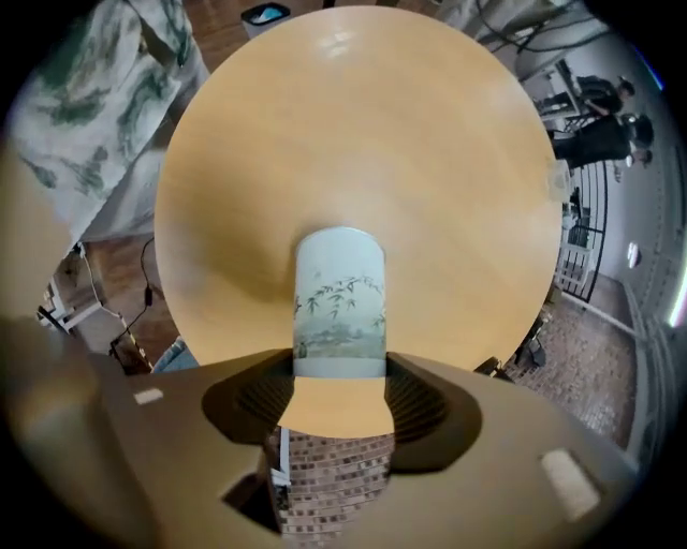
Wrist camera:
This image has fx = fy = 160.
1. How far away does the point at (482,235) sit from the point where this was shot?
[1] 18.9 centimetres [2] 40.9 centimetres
1
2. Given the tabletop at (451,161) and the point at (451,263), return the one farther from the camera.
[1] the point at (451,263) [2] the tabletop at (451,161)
1
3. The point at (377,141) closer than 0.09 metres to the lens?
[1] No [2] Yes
1
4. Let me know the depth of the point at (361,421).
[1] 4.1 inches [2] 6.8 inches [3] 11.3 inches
3
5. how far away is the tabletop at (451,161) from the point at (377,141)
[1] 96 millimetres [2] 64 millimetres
1
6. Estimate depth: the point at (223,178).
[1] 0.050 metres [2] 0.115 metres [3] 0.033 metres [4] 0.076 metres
2
